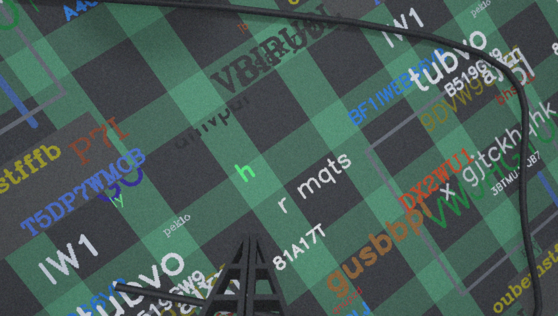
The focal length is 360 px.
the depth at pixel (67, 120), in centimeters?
17.1 centimeters
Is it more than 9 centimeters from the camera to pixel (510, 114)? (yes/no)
yes
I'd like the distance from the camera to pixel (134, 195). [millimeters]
175 millimeters
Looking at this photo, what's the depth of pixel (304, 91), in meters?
0.190 meters
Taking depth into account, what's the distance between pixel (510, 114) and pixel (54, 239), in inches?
10.0 inches
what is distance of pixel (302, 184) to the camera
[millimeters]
189 millimeters
